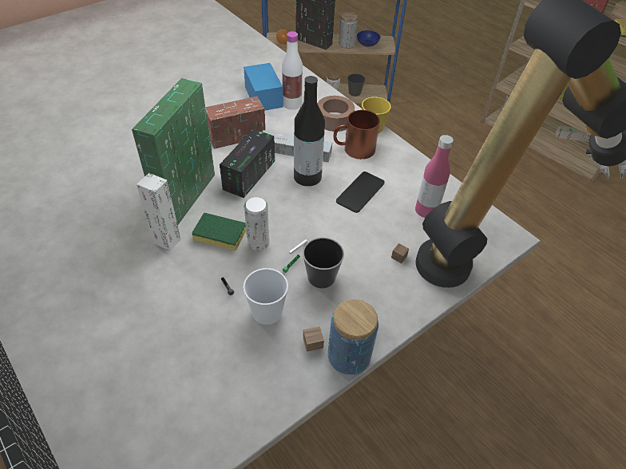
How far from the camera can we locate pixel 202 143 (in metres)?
1.32

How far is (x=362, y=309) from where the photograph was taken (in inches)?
39.60

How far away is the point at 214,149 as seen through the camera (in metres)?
1.52

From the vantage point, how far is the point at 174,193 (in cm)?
125.9

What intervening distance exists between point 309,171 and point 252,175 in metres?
0.15

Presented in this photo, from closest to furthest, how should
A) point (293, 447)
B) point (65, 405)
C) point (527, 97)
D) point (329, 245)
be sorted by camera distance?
1. point (527, 97)
2. point (65, 405)
3. point (329, 245)
4. point (293, 447)

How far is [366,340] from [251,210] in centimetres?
39.4

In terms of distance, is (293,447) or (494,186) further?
(293,447)

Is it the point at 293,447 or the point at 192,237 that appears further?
the point at 293,447

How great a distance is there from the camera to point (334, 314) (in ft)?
3.27

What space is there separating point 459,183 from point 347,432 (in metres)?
0.83

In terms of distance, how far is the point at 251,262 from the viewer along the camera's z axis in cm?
125.7

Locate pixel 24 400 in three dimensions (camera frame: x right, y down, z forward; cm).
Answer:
(-52.8, 30.4, 98.0)

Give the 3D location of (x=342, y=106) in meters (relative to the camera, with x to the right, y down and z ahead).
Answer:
(0.088, -0.387, 1.624)

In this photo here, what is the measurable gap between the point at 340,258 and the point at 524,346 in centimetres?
102.8

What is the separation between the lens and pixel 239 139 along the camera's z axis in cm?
152.8

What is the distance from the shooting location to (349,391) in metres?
1.75

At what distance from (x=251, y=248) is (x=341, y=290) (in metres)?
0.24

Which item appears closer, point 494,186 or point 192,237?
point 494,186

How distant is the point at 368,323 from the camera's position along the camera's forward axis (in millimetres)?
986

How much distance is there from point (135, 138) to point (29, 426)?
58.2 cm

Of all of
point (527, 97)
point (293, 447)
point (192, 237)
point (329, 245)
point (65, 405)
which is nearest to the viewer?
point (527, 97)

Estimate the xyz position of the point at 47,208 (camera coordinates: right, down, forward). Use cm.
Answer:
(-66.6, -6.5, 134.7)
